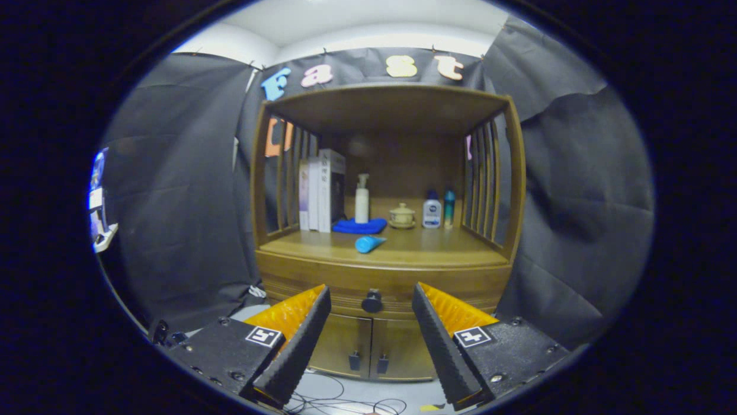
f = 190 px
> Guess how far the blue cloth at (356, 228) is from the lens. [inches] Use a full sentence.
From the look of it, the blue cloth at (356, 228) is 21.2 inches from the camera.
> How far is the wooden cabinet at (384, 274) from where the picture was taken? [inches] Use a full sentence.
From where the picture was taken, the wooden cabinet at (384, 274) is about 12.2 inches away.
> Judging from the image, how far is the bench at (417, 248) from the slim teal bottle at (449, 206)? [inches] Use a full sentence.
As the crow flies, the bench at (417, 248) to the slim teal bottle at (449, 206) is 11.3 inches.
